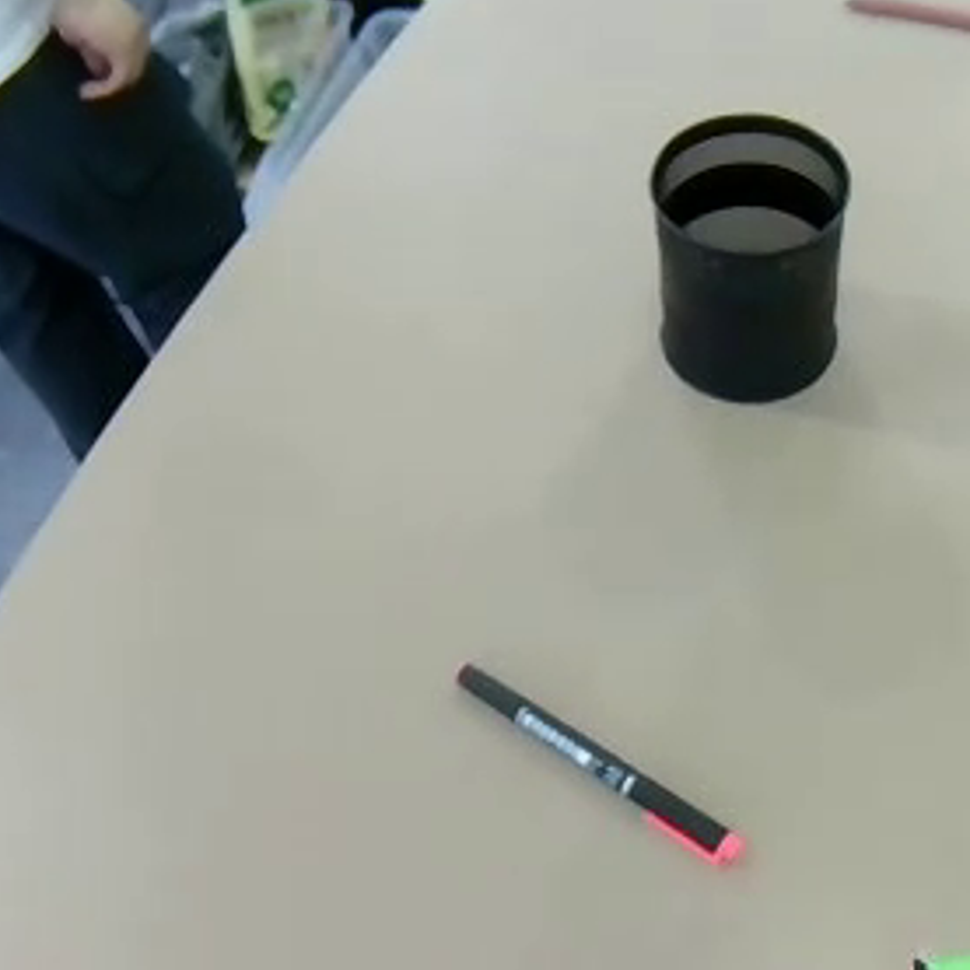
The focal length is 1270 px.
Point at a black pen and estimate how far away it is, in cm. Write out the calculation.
Pixel: (677, 817)
Edges: (459, 672), (736, 856)
Size in the image = √((736 − 459)² + (856 − 672)²) = 333 px
Physical size ≈ 13.4 cm
Depth = focal length × physical size / size in the image = 1270 × 13.4 / 333 = 51.1 cm
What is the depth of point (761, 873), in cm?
47.2
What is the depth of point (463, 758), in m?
0.508
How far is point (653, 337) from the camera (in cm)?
58.5
